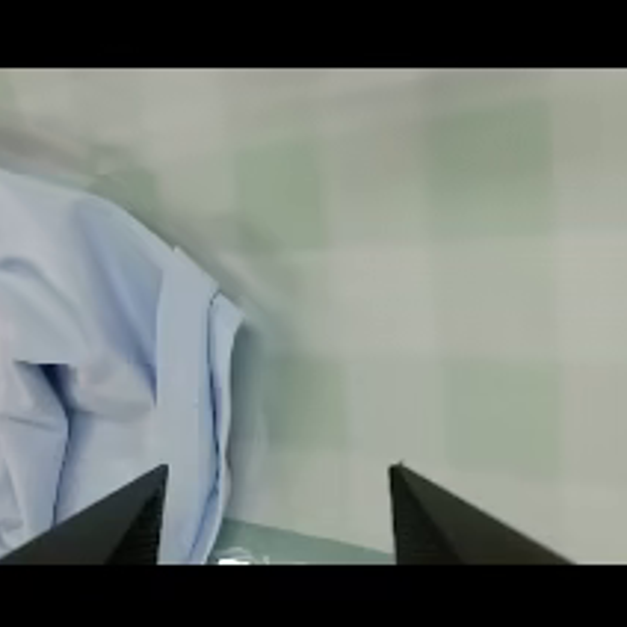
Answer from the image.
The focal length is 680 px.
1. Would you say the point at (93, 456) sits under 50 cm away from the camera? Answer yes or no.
yes
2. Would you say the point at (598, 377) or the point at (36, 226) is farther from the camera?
the point at (36, 226)
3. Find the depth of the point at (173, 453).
30.6 cm, roughly.
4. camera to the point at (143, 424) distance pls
Approximately 31.5 cm.
